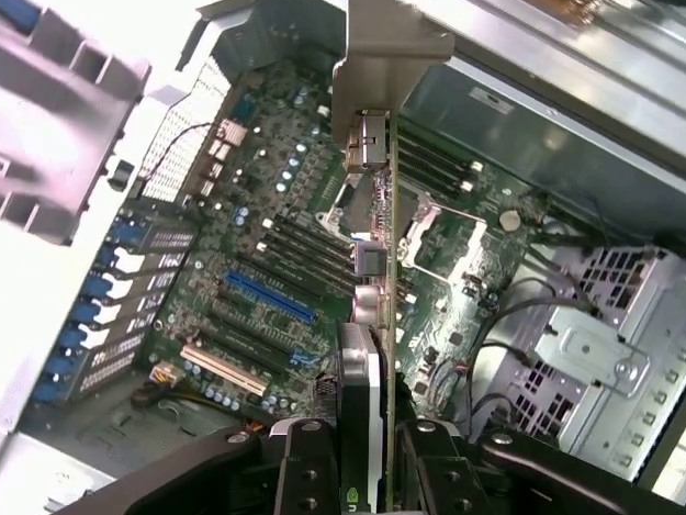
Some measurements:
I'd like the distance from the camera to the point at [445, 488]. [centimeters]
7.9 cm

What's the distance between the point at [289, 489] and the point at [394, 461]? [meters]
0.048 m

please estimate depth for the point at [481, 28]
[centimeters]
42.4 cm

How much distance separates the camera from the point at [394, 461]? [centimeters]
11.7 cm

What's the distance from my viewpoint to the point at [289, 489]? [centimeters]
7.8 cm

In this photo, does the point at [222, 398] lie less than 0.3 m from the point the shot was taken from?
No

